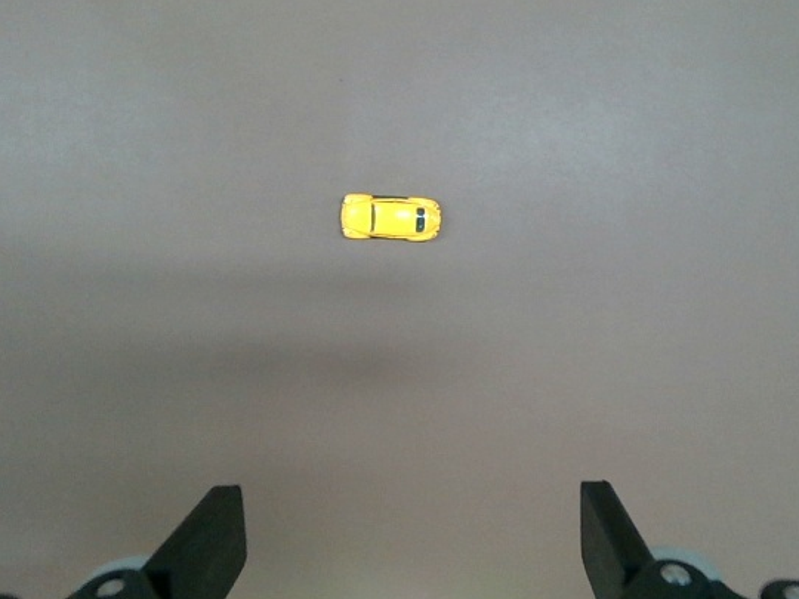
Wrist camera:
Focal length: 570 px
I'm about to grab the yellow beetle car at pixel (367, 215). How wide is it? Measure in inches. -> about 1.6 inches
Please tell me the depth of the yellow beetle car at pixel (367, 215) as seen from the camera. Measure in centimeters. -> about 58.3 centimeters
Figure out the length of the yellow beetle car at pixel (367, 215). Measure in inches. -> about 4.0 inches
